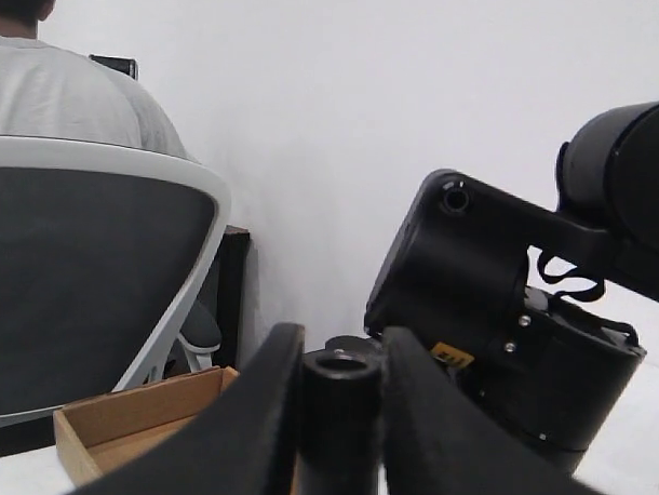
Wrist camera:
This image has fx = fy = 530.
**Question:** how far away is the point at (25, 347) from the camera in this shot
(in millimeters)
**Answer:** Roughly 663 mm

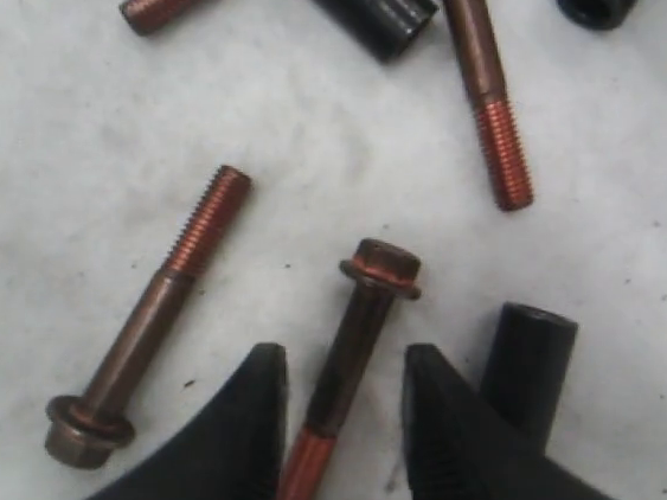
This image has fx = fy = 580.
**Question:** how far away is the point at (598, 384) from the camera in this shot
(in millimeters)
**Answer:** Roughly 156 mm

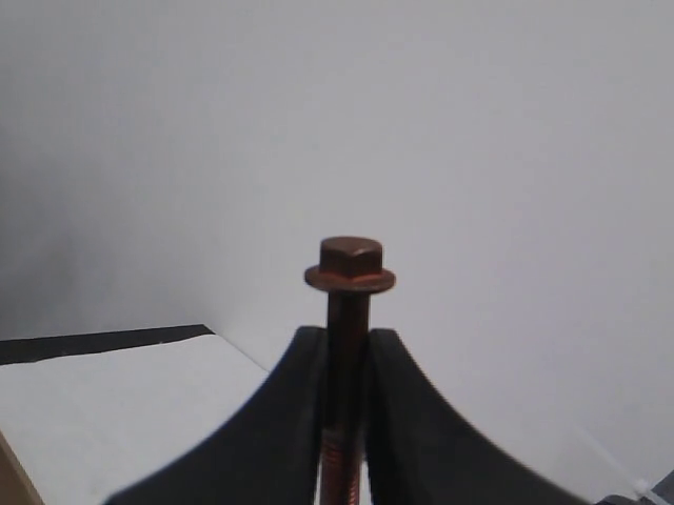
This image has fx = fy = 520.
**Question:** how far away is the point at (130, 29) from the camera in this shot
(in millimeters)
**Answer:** Roughly 969 mm

